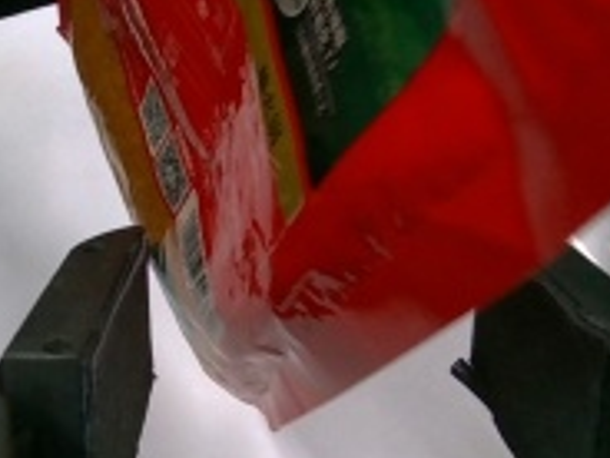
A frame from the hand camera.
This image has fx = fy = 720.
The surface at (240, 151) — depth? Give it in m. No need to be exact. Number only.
0.11
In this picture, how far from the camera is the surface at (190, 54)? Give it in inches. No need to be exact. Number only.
5
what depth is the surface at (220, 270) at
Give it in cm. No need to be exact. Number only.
14
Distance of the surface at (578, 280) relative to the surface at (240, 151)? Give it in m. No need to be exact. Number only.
0.05
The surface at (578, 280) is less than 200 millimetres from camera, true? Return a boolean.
True
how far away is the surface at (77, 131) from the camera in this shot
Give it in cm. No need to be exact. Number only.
37
